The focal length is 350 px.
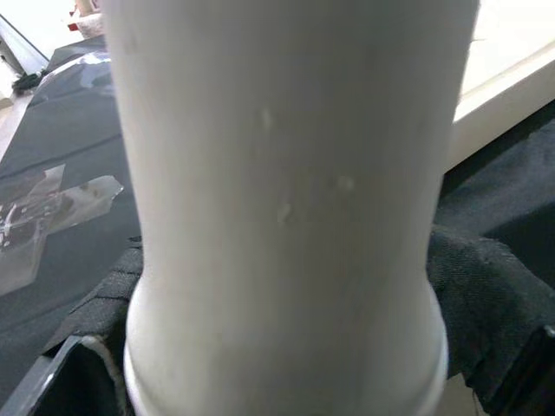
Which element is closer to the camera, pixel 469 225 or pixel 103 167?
pixel 469 225

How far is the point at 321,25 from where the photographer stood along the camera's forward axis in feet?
0.127

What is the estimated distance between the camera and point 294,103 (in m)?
0.042

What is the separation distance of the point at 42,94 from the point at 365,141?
59.1 centimetres

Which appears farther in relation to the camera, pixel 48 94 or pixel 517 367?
pixel 48 94

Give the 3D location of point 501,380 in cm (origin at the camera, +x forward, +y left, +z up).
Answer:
(6.2, -3.9, -3.0)

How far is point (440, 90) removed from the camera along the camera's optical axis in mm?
47

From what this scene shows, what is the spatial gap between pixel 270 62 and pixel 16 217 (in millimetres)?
297

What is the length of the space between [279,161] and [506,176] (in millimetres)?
188

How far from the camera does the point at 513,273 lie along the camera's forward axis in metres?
0.065

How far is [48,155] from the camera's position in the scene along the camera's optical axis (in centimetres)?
34.0

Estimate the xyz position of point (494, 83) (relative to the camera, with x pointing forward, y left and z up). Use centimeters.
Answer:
(20.9, -12.8, 7.5)

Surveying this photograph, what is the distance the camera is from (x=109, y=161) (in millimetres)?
302

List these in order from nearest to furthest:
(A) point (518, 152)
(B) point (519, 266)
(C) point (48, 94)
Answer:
1. (B) point (519, 266)
2. (A) point (518, 152)
3. (C) point (48, 94)

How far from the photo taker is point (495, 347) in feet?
0.207

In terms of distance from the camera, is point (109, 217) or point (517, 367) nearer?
point (517, 367)

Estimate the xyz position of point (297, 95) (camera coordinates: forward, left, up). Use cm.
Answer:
(4.2, -0.2, 1.3)

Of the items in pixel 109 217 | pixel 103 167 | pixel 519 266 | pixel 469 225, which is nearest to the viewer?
pixel 519 266

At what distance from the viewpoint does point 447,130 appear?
0.053 meters

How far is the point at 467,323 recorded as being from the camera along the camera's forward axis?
0.069 meters

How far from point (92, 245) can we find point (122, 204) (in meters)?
0.039

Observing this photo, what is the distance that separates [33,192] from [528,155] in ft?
1.157
